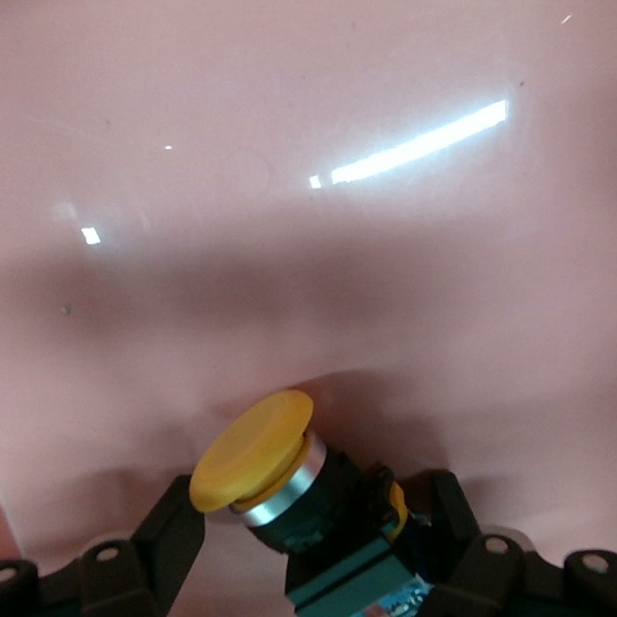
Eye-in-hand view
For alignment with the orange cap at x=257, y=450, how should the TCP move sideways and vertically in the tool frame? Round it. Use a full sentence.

Aligning the claw with the orange cap at x=257, y=450 in the tool frame takes 1 cm left and 3 cm up.

